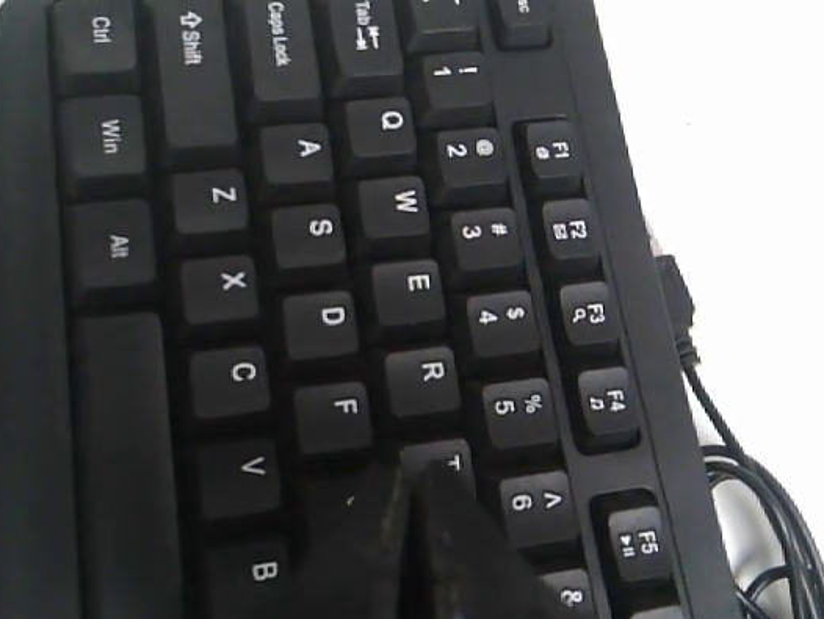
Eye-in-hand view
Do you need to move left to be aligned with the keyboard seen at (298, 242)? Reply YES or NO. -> YES
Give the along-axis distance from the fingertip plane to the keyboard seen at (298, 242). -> 5.6 cm
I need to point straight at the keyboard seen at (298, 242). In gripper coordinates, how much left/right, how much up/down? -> left: 2.3 cm / up: 3.8 cm
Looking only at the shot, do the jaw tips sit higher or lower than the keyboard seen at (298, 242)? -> lower
